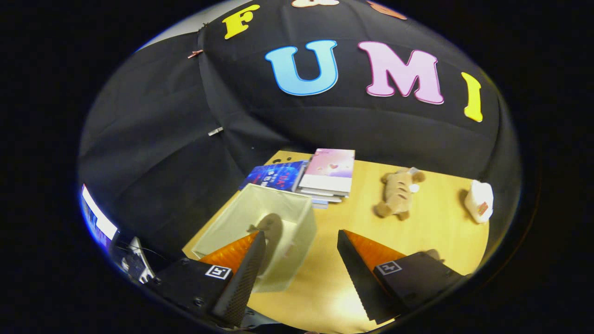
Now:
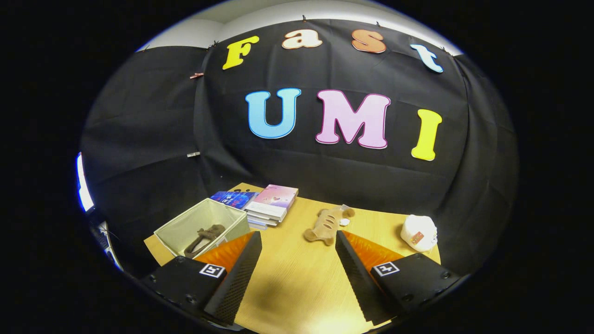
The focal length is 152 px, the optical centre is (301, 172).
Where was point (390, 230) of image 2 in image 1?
[455, 196]
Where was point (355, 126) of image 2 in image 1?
[409, 79]
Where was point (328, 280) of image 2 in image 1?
hidden
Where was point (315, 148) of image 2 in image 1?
[367, 102]
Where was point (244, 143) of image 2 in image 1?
[275, 106]
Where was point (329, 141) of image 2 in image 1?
[383, 93]
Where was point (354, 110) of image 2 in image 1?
[405, 63]
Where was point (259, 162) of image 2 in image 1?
[298, 125]
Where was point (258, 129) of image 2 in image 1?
[291, 87]
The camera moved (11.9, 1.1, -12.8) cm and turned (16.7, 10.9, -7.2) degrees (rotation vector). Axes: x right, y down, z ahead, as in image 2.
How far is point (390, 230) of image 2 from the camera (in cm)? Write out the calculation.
Match in image 1: (455, 196)
Lens distortion: too large to triangulate
Estimated depth ≈ 52.7 cm
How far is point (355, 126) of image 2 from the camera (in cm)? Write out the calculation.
Match in image 1: (409, 79)
Lens distortion: too large to triangulate
Estimated depth ≈ 65.1 cm
